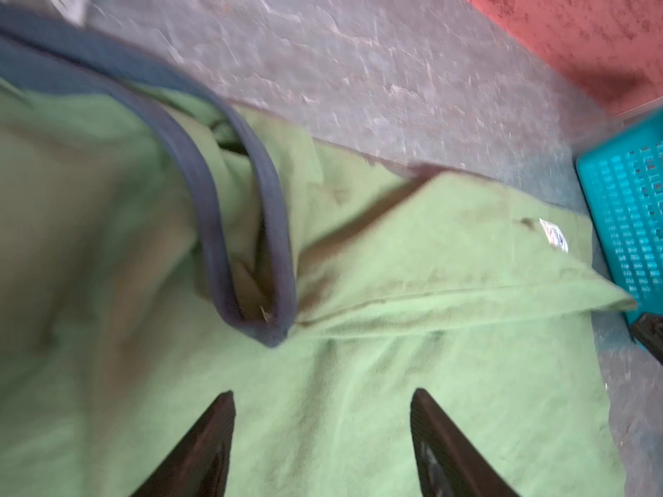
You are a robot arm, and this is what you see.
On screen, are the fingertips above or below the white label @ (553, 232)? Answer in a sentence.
In the picture, the fingertips are below the white label @ (553, 232).
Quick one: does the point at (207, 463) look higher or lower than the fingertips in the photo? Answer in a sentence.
The point at (207, 463) is lower in the photo.
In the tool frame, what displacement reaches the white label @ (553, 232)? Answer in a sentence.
Move 28.3cm to the right, 4.8cm down and 24.3cm forward.
